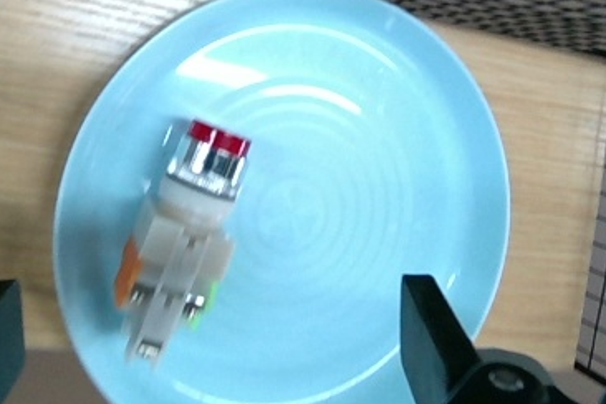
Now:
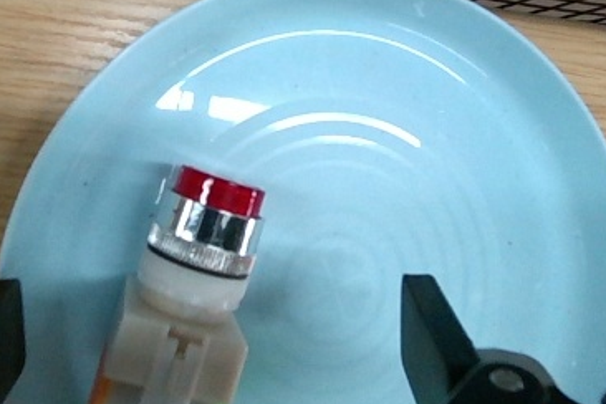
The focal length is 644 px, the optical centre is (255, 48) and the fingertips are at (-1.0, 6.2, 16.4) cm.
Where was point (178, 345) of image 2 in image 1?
[189, 240]
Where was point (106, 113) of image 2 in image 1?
[138, 78]
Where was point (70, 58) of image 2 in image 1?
[110, 34]
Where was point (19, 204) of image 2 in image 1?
[77, 141]
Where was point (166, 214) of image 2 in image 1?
[182, 153]
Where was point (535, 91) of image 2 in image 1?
[450, 83]
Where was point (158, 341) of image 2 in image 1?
[176, 237]
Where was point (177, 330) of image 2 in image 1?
[189, 231]
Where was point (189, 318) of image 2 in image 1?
[196, 224]
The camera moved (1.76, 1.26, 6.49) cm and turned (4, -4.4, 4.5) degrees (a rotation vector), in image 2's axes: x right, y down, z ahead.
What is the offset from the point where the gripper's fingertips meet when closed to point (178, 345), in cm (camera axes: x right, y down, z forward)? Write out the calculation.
In image 1: (189, 240)
Lens distortion: small
Without the rotation = (189, 240) rotated by (-4, 4.4, -4.5) degrees = (255, 292)
Shift in x = 255 - 178 = 77 px
Pixels from centre = 255 - 255 = 0 px
Depth = (focal length * move right - pixels from centre * move ahead) / shift = (644 * 1.76 - 0 * 6.49) / 77 = (1133.44 - 0) / 77 = 1133.44 / 77 = 14.7 cm
Right of the camera = (x - centre x) * depth / focal length = (178 - 255) * 14.7 / 644 = -1.8 cm
Down from the camera = (y - centre y) * depth / focal length = (345 - 48) * 14.7 / 644 = 6.8 cm
From the fingertips = (right, down, depth) - fingertips = (-1.8, 6.8, 14.7) - (-1.0, 6.2, 16.4) = (-0.8, 0.6, -1.7) cm
Between the fingers? yes
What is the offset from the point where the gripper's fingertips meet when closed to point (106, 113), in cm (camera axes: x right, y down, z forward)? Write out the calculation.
In image 1: (138, 78)
Lens distortion: small
Without the rotation = (138, 78) rotated by (-4, 4.4, -4.5) degrees = (192, 130)
Shift in x = 192 - 106 = 86 px
Pixels from centre = 192 - 255 = -63 px
Depth = (focal length * move right - pixels from centre * move ahead) / shift = (644 * 1.76 - (-63) * 6.49) / 86 = (1133.44 - (-408.87)) / 86 = 1542.31 / 86 = 17.9 cm
Right of the camera = (x - centre x) * depth / focal length = (106 - 255) * 17.9 / 644 = -4.1 cm
Down from the camera = (y - centre y) * depth / focal length = (113 - 48) * 17.9 / 644 = 1.8 cm
From the fingertips = (right, down, depth) - fingertips = (-4.1, 1.8, 17.9) - (-1.0, 6.2, 16.4) = (-3.1, -4.4, 1.5) cm
Between the fingers? no
